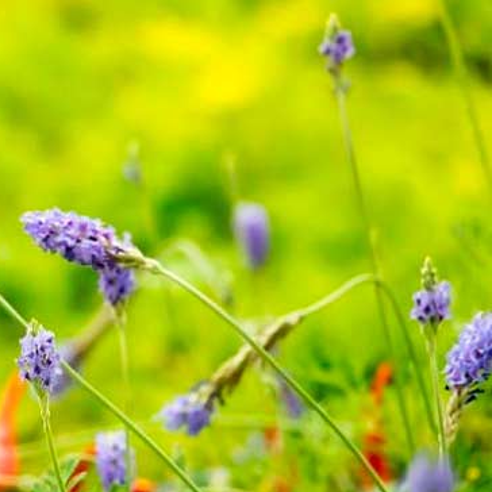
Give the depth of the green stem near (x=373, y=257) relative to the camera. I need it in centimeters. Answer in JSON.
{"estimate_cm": 115.0}
